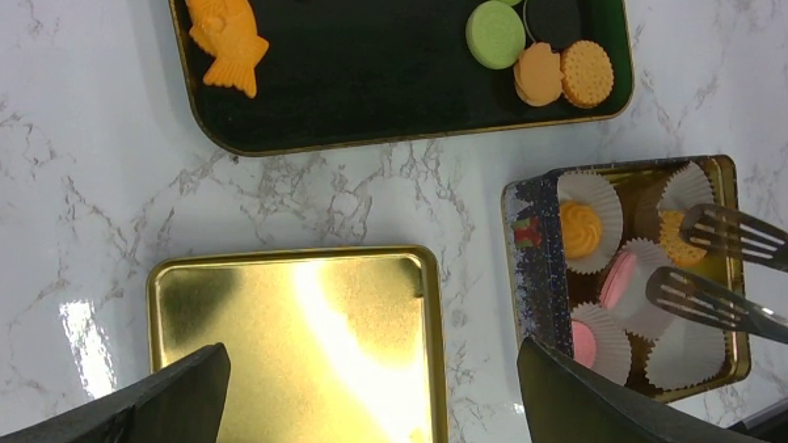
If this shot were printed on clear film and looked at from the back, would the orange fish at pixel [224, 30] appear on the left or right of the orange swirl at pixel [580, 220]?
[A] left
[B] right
B
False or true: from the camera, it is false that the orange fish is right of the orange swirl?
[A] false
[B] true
B
